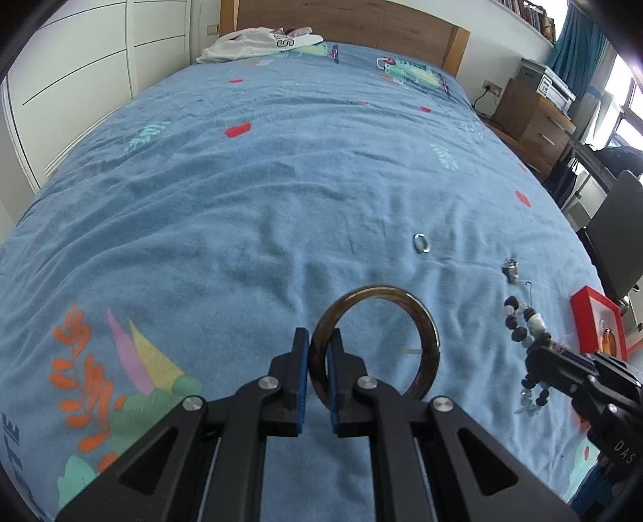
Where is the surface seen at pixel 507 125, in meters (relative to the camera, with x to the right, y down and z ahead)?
(1.342, -1.032, 1.127)

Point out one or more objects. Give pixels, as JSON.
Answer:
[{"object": "sparkly ring", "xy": [510, 270]}, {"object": "wooden nightstand", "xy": [534, 120]}, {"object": "red jewelry box", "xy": [598, 321]}, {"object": "wooden headboard", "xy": [361, 20]}, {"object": "brown bangle", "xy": [425, 325]}]

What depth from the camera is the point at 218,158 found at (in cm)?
25.2

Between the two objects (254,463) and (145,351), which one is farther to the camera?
(145,351)

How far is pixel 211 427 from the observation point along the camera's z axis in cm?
6.2

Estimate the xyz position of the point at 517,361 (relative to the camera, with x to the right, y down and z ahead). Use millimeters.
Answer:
(189, 86, 165)

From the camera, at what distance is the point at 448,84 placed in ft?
2.789

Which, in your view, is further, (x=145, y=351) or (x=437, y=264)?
(x=437, y=264)

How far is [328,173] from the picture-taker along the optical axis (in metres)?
0.260

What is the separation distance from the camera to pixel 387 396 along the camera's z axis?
7.0 centimetres

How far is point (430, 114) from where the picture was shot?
0.531 meters

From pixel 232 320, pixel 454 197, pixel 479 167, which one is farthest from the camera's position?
pixel 479 167

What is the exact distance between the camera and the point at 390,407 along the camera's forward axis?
65 mm

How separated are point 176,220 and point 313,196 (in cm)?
13.6

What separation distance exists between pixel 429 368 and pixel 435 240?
15.0 centimetres

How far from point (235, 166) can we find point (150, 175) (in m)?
0.108

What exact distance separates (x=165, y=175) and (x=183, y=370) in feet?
0.705

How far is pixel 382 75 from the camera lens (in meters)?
0.770
